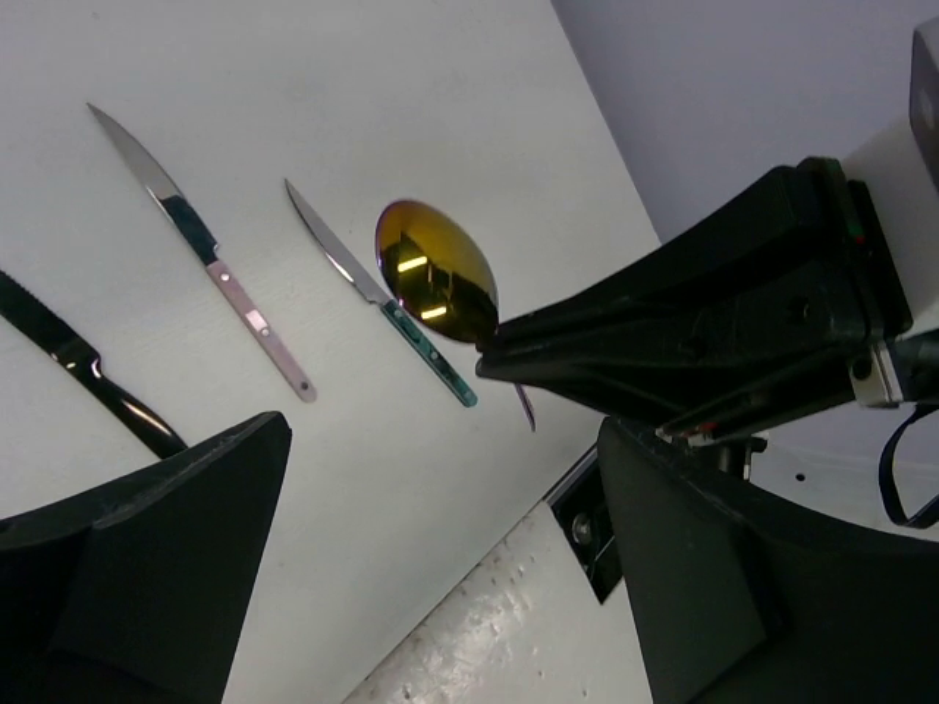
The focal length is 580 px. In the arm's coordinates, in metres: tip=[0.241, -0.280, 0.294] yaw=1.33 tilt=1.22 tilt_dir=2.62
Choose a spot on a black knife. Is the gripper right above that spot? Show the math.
Black knife: at (74, 367)
Going straight down, the gripper lands at: (195, 470)
Offset right in the image ≈ -0.073 m
Offset up in the image ≈ 0.056 m
Image right, in the arm's axes = (cos(yaw), sin(yaw)) = (cos(1.33), sin(1.33)) = (0.238, 0.971)
Image up, in the arm's axes = (-sin(yaw), cos(yaw)) = (-0.971, 0.238)
Move = offset right · image right + offset up · image up = -0.073 · (0.238, 0.971) + 0.056 · (-0.971, 0.238) = (-0.072, -0.058) m
New position = tip + move = (0.241, -0.280) + (-0.072, -0.058) = (0.169, -0.338) m
Length of the move = √((-0.072)² + (-0.058)²) = 0.092 m
Lined up (within 0.02 m)? 0.092 ≥ 0.02, so no
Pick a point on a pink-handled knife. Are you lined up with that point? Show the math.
Pink-handled knife: at (206, 248)
Going straight down, the gripper lands at: (195, 470)
Offset right in the image ≈ -0.011 m
Offset up in the image ≈ 0.146 m
Image right, in the arm's axes = (cos(yaw), sin(yaw)) = (cos(1.33), sin(1.33)) = (0.238, 0.971)
Image up, in the arm's axes = (-sin(yaw), cos(yaw)) = (-0.971, 0.238)
Move = offset right · image right + offset up · image up = -0.011 · (0.238, 0.971) + 0.146 · (-0.971, 0.238) = (-0.144, 0.024) m
New position = tip + move = (0.241, -0.280) + (-0.144, 0.024) = (0.097, -0.256) m
Length of the move = √((-0.144)² + 0.024²) = 0.146 m
Lined up (within 0.02 m)? 0.146 ≥ 0.02, so no
